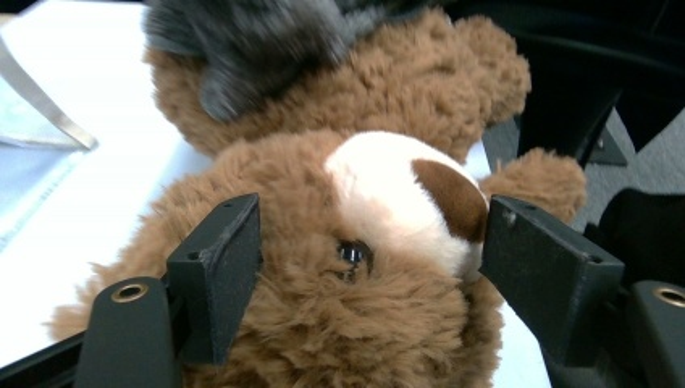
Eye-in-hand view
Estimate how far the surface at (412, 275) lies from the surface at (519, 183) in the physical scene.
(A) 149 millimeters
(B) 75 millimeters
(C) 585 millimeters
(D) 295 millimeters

B

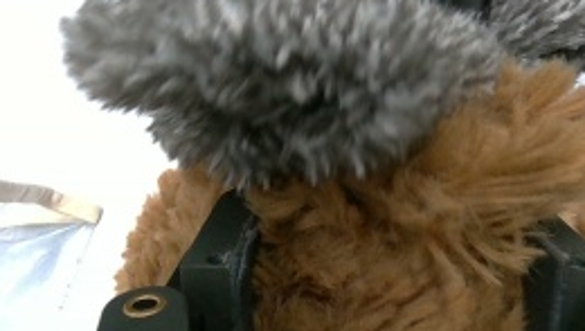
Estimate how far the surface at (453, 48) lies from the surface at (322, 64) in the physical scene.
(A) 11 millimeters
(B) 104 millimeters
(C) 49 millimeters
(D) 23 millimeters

D

